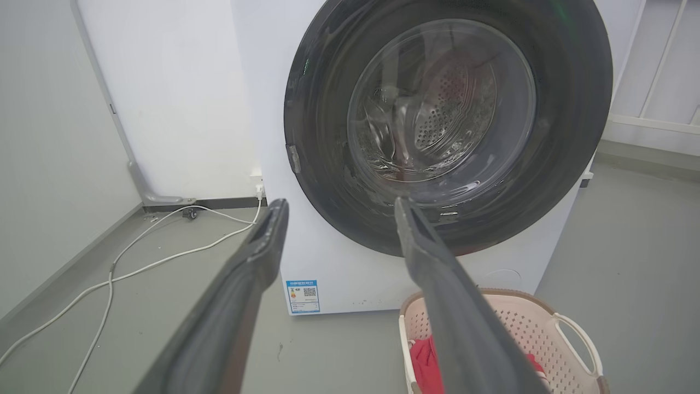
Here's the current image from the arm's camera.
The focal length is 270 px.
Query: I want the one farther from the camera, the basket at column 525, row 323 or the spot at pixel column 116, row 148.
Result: the spot at pixel column 116, row 148
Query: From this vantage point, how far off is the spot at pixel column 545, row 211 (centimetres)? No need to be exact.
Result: 47 centimetres
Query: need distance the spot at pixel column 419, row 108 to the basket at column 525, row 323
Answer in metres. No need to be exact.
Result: 0.49 metres
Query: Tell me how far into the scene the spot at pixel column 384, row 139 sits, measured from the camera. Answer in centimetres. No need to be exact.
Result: 50 centimetres
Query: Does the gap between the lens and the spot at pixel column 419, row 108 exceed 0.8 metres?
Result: no
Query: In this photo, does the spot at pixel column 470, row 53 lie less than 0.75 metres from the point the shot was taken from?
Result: yes
